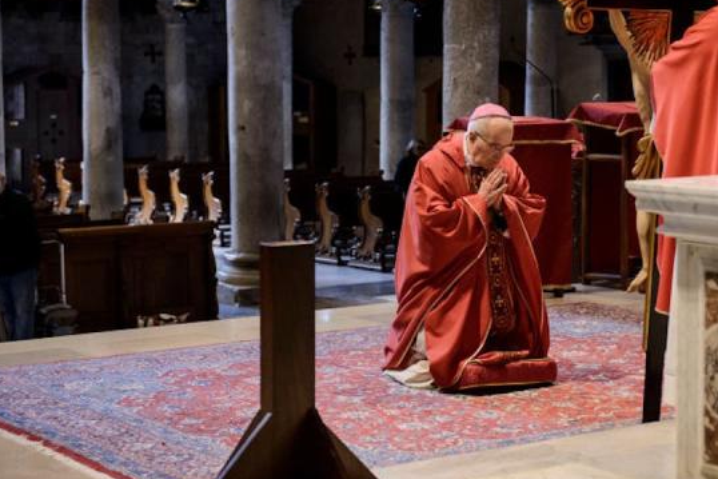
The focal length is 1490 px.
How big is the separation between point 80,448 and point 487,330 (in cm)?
202

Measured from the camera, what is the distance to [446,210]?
271 inches

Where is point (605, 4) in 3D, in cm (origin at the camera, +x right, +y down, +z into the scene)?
(89, -85, 535)

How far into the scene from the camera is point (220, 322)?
913 centimetres

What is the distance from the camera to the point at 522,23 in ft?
74.6

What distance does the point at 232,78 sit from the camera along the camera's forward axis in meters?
13.3

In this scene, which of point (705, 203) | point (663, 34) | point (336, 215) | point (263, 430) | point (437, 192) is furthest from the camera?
point (336, 215)

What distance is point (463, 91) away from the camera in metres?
11.8

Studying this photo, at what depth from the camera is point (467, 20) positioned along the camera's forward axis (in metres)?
11.7

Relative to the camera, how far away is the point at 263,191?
13467mm

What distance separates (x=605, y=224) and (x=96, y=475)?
5.61 metres

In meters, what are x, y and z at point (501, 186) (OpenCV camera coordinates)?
(0.66, -0.25, 6.96)

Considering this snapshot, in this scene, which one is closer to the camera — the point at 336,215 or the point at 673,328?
the point at 673,328

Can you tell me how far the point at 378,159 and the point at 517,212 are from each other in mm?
19180

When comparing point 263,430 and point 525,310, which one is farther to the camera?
point 525,310

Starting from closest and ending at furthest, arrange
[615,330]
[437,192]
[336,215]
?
1. [437,192]
2. [615,330]
3. [336,215]

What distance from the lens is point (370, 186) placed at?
17083 mm

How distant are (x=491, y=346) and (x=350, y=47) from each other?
64.2 ft

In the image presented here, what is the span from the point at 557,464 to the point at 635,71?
5.23 feet

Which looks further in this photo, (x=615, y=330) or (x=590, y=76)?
(x=590, y=76)

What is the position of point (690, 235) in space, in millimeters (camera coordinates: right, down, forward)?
(777, -9, 3493)

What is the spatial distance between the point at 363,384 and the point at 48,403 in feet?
4.78

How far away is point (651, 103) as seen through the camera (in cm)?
575
